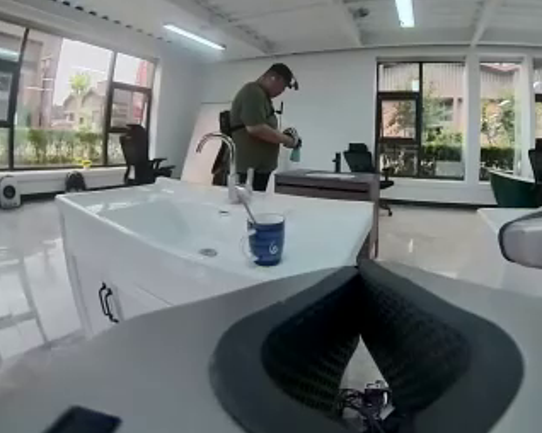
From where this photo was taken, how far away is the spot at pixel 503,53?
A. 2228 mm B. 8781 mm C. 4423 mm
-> A.
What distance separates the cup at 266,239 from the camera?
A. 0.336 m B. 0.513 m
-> B.
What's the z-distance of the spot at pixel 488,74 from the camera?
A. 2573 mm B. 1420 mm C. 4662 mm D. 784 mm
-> A.
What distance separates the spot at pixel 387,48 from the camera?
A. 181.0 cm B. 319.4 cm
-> B.
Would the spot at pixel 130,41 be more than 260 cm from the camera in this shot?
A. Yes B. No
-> A.
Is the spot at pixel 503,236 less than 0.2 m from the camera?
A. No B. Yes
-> B.
